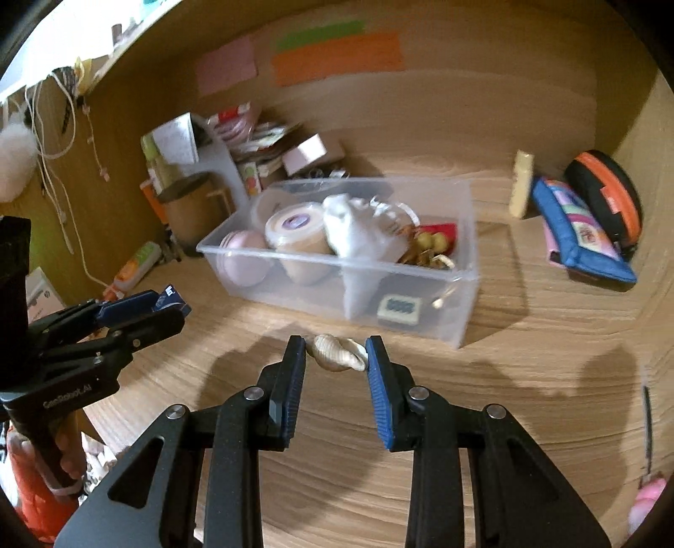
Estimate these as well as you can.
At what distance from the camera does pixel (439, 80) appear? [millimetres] It's roughly 265mm from the lens.
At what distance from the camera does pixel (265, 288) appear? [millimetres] It's roughly 249mm from the lens.
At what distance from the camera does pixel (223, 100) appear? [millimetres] It's roughly 378mm from the lens.
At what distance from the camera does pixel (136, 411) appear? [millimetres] It's roughly 183mm from the lens.
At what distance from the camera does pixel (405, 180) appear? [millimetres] It's roughly 274mm from the lens.
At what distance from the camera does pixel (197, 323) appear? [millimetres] It's roughly 268mm from the lens.
